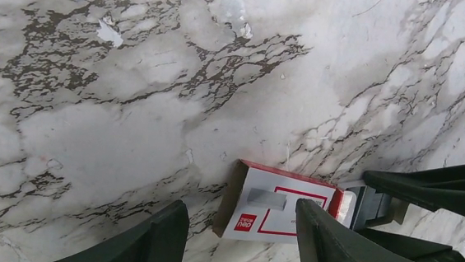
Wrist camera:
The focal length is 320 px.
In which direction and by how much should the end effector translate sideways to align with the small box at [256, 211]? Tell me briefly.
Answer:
Approximately 0.7 cm to the right.
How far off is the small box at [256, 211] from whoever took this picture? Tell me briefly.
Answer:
It's 16.2 cm away.
